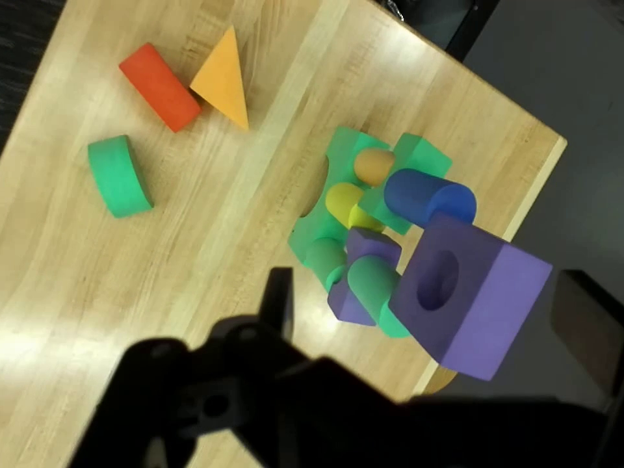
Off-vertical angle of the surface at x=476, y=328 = 85°
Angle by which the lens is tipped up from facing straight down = 24°
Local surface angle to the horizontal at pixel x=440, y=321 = 90°
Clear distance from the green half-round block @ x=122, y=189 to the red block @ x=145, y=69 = 4.0 cm
